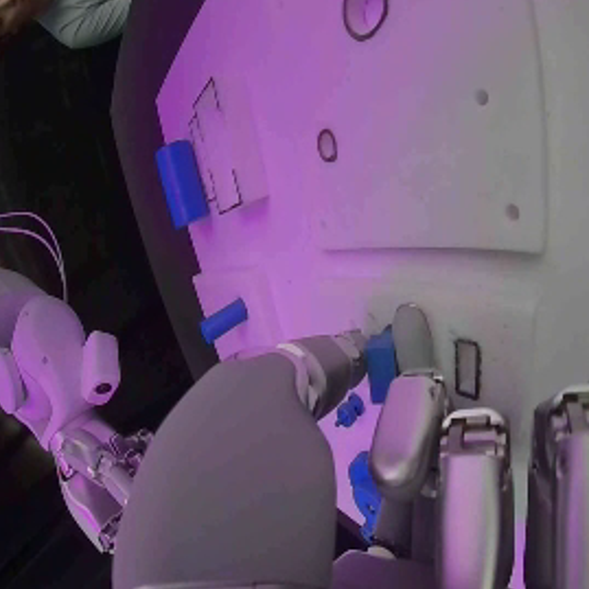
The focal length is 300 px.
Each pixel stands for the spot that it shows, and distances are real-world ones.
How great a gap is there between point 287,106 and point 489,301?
0.406ft

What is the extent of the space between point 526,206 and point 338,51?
3.57 inches

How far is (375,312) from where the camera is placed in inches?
5.60

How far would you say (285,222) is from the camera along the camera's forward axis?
186 mm

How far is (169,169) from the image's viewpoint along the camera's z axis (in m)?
0.24

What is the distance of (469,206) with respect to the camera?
9.1 cm

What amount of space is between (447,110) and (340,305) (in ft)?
0.32

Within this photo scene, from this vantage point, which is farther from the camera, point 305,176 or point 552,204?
point 305,176

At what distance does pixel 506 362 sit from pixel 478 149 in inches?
2.51

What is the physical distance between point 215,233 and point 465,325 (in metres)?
0.22

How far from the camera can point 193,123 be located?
215 mm

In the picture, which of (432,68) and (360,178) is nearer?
(432,68)

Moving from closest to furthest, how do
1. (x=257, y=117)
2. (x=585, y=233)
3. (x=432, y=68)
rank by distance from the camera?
(x=585, y=233)
(x=432, y=68)
(x=257, y=117)

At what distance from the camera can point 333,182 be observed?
138 mm

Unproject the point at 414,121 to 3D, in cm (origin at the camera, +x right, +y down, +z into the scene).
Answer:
(4.0, -5.2, 9.9)

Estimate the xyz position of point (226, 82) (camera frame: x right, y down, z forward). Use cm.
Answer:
(-4.5, -10.6, 17.4)

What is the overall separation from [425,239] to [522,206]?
3.8 cm

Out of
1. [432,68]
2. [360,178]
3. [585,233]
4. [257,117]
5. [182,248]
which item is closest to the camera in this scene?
[585,233]

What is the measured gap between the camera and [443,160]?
95mm

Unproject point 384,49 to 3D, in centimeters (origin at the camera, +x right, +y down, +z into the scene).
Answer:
(2.9, -7.7, 10.0)

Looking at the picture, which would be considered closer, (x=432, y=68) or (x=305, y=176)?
(x=432, y=68)

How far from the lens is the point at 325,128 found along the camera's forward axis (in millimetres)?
134

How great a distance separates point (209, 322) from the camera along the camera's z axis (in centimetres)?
23.0
